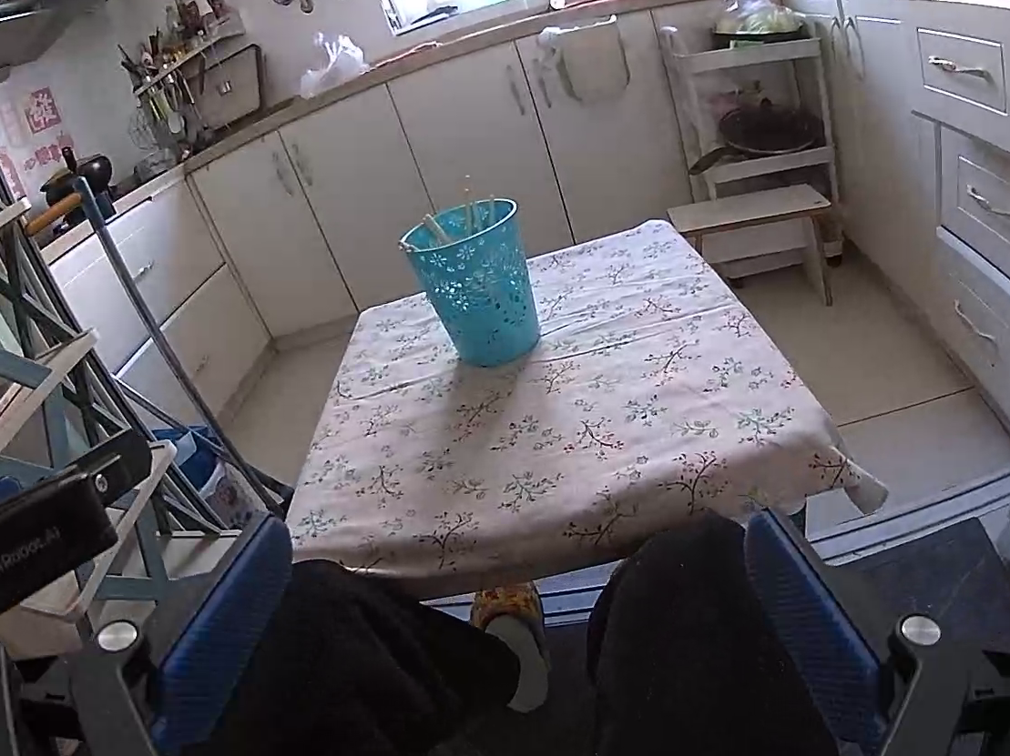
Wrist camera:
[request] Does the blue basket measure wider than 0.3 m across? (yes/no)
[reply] No.
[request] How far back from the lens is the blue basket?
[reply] 0.580 m.
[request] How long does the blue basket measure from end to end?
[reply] 0.196 m.
